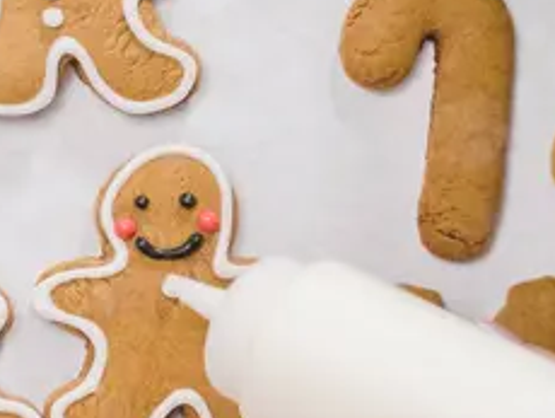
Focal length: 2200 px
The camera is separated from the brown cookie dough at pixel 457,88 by 663 mm.
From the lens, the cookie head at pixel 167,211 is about 669 mm away.
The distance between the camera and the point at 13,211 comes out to 684 mm.
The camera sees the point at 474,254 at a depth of 670 mm.
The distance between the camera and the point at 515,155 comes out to 675 mm.
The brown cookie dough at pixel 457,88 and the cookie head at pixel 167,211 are 95 mm apart.
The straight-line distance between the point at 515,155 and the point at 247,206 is 83 mm.
